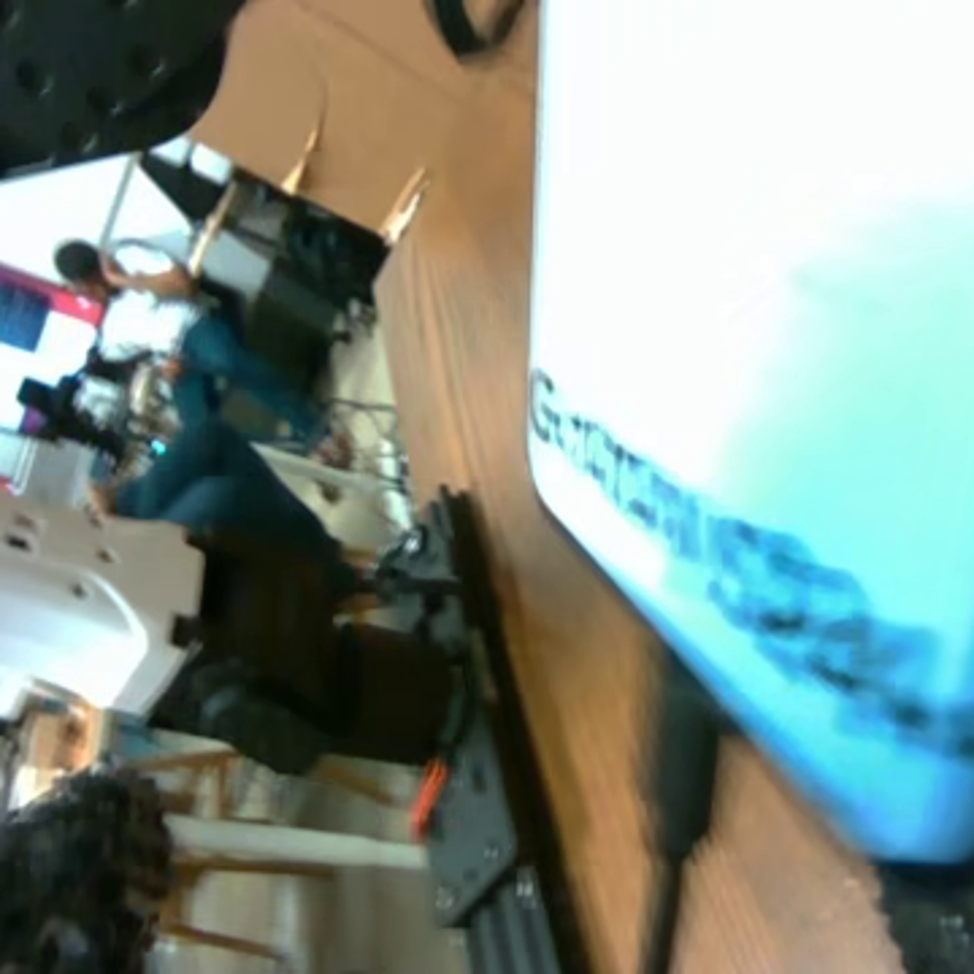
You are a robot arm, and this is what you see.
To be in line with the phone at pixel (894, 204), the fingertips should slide 21mm right.
